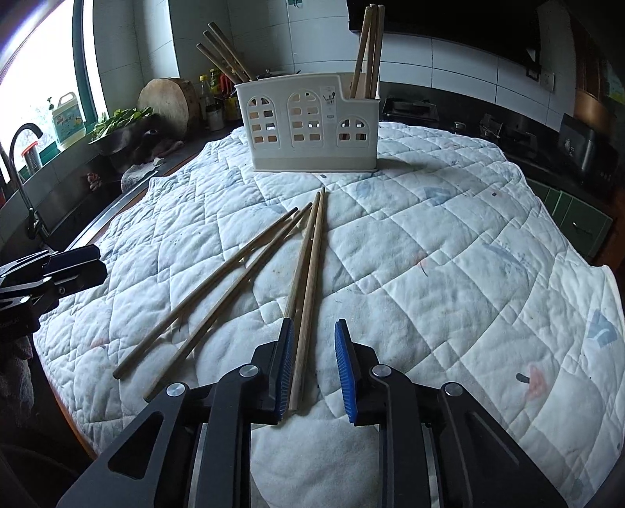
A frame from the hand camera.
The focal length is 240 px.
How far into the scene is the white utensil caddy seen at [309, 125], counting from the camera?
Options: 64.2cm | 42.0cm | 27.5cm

27.5cm

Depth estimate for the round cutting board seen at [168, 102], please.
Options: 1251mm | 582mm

582mm

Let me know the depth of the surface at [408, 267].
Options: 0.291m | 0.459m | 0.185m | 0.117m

0.185m

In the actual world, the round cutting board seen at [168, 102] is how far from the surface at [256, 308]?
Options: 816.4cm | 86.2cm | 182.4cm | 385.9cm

86.2cm

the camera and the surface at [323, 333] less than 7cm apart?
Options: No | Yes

No

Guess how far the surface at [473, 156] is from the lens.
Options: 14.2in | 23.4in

14.2in

